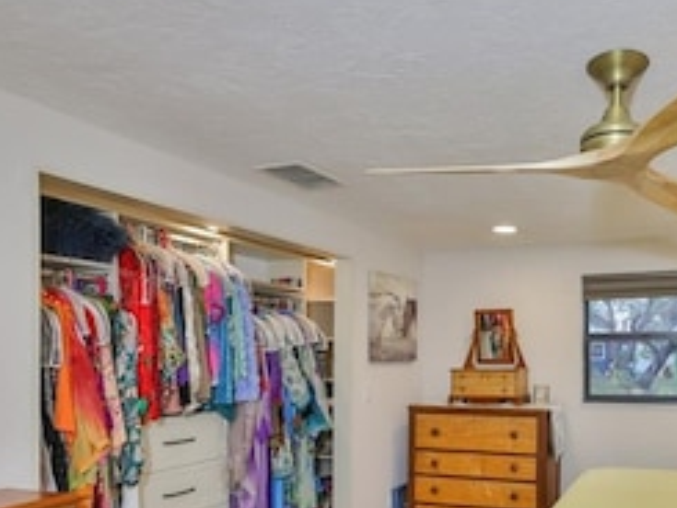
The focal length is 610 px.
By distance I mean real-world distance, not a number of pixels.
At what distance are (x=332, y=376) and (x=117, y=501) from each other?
57.5 inches

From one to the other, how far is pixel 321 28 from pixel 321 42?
0.07 m

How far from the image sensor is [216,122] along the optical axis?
2.45m

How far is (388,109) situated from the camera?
83.8 inches

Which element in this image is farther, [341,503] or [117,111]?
[341,503]

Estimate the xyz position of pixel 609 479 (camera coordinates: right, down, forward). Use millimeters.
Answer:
(1465, 1221, 2925)

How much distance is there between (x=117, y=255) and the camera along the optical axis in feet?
10.2

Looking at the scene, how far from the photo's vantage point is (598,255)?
4.12 meters

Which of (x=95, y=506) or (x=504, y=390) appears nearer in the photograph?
(x=95, y=506)

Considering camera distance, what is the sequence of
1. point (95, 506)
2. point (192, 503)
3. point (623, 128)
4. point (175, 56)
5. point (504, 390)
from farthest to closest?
point (504, 390), point (192, 503), point (95, 506), point (175, 56), point (623, 128)

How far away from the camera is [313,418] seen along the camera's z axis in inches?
152

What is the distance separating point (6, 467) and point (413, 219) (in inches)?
92.8

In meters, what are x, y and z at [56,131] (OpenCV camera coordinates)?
(-0.87, -0.38, 2.51)

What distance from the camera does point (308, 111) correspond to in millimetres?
2245

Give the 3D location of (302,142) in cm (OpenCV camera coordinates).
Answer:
(-8, -41, 256)

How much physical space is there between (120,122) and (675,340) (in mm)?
3395

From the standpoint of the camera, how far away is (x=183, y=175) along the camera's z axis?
2.93 meters

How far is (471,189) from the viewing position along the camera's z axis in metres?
3.02

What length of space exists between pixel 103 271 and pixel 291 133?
3.76ft

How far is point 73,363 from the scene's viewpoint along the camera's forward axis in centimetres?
271

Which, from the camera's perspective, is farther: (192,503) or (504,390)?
(504,390)

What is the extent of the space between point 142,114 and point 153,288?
2.99 ft

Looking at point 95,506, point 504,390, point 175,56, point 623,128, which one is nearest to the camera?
point 623,128
